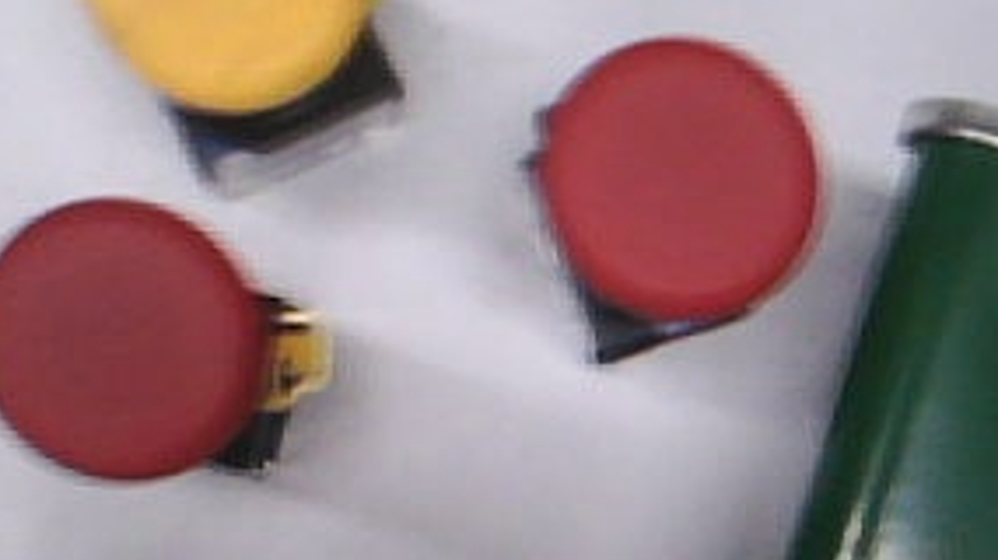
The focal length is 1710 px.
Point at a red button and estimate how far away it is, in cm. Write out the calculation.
Position in the image: (124, 334)
Opposite edges: (122, 201), (122, 477)
Size in the image = 477 - 201 = 276 px
True size ≈ 3.6 cm
Distance = focal length * true size / size in the image = 1710 * 3.6 / 276 = 22.3 cm
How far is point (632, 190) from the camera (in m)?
0.23
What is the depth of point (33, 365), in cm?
22.5
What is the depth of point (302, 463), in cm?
30.0
